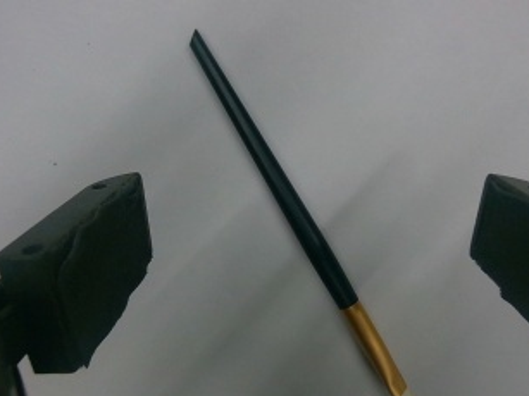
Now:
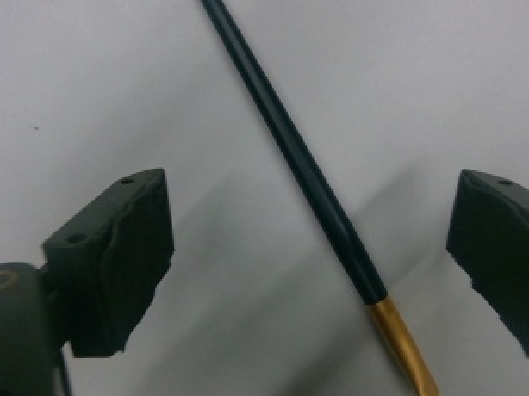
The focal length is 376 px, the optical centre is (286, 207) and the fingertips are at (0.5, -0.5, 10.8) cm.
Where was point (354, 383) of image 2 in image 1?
[332, 380]
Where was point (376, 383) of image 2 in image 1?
[352, 380]
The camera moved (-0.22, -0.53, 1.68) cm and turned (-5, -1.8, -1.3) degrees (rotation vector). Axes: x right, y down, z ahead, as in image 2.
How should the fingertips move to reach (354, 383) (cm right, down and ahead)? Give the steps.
Same point in image 1: (332, 380)
Lens distortion: small
With the camera's turn undone = (332, 380) rotated by (5, 1.8, 1.3) degrees = (339, 343)
Disparity in y = 343 - 383 = -40 px
Pixels from centre = 343 - 207 = 136 px
Depth = (focal length * move down - pixels from centre * move ahead) / disparity = (376 * (-0.53) - 136 * 1.68) / (-40) = (-199.28 - 228.48) / (-40) = -427.76 / (-40) = 10.7 cm
Right of the camera = (x - centre x) * depth / focal length = (354 - 286) * 10.7 / 376 = 1.9 cm
Down from the camera = (y - centre y) * depth / focal length = (383 - 207) * 10.7 / 376 = 5.0 cm
Offset = (right, down, depth) - fingertips = (1.9, 5.0, 10.7) - (0.5, -0.5, 10.8) = (1.4, 5.5, -0.1) cm
Would closing now pinch that exact spot? no
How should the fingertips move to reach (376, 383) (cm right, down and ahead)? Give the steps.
Same point in image 1: (352, 380)
Lens distortion: small
With the camera's turn undone = (352, 380) rotated by (5, 1.8, 1.3) degrees = (358, 344)
Disparity in y = 344 - 383 = -39 px
Pixels from centre = 344 - 207 = 137 px
Depth = (focal length * move down - pixels from centre * move ahead) / disparity = (376 * (-0.53) - 137 * 1.68) / (-39) = (-199.28 - 230.16) / (-39) = -429.44 / (-39) = 11.0 cm
Right of the camera = (x - centre x) * depth / focal length = (376 - 286) * 11.0 / 376 = 2.6 cm
Down from the camera = (y - centre y) * depth / focal length = (383 - 207) * 11.0 / 376 = 5.1 cm
Offset = (right, down, depth) - fingertips = (2.6, 5.1, 11.0) - (0.5, -0.5, 10.8) = (2.1, 5.6, 0.2) cm
Would closing now pinch that exact spot? no
